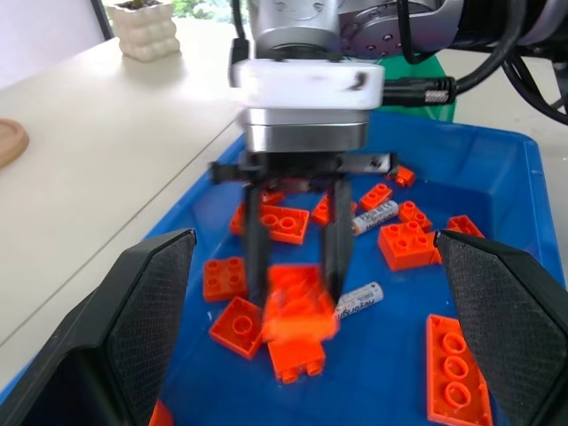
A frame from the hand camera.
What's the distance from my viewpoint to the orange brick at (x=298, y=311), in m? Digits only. 0.169
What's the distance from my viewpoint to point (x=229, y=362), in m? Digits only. 0.210
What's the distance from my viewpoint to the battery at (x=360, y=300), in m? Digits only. 0.231
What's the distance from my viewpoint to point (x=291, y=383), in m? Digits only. 0.200
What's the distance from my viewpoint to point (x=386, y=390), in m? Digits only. 0.195
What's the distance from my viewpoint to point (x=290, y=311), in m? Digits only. 0.170
